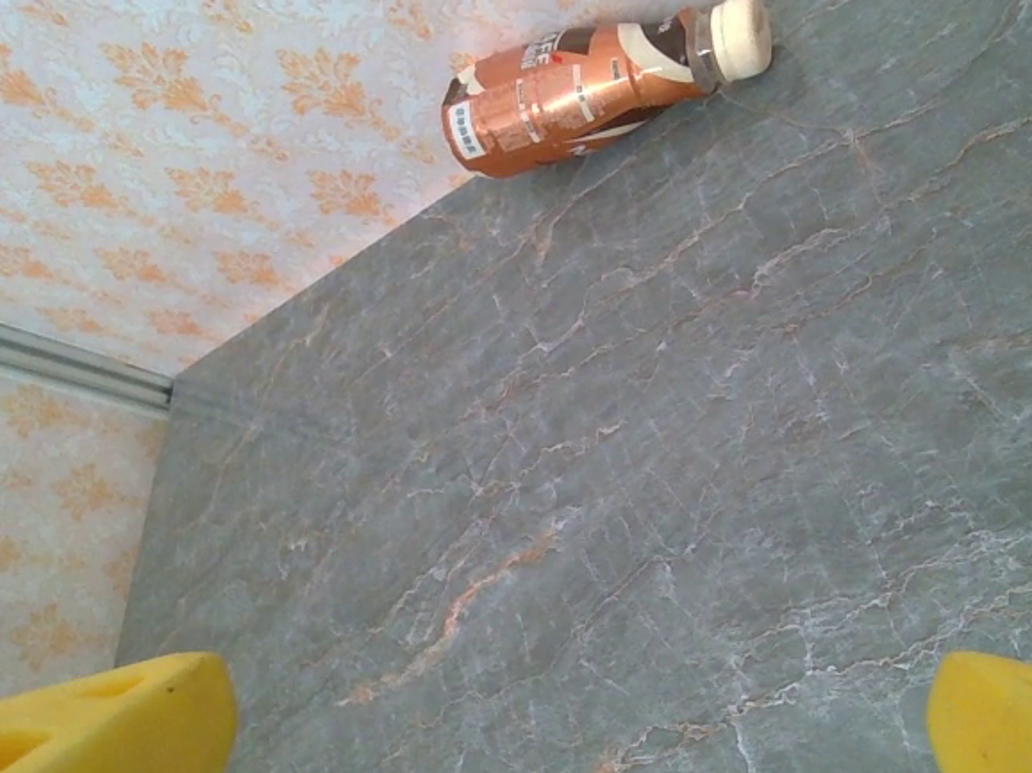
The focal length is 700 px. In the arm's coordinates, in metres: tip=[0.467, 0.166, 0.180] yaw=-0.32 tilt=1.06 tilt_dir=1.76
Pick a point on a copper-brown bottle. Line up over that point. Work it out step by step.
Copper-brown bottle: pixel (590, 91)
Spot straight below the gripper: (933, 706)
Error right in the image ≈ -0.084 m
Error up in the image ≈ 0.265 m
Image right, in the arm's axes = (cos(yaw), sin(yaw)) = (cos(-0.32), sin(-0.32)) = (0.949, -0.315)
Image up, in the arm's axes = (-sin(yaw), cos(yaw)) = (0.315, 0.949)
Move = error right × image right + error up × image up = -0.084 × (0.949, -0.315) + 0.265 × (0.315, 0.949) = (0.004, 0.278) m
Goal = tip + move = (0.467, 0.166) + (0.004, 0.278) = (0.471, 0.444) m
Length of the move = √(0.004² + 0.278²) = 0.278 m
Lined up already (within 0.02 m)? 0.278 ≥ 0.02, so no
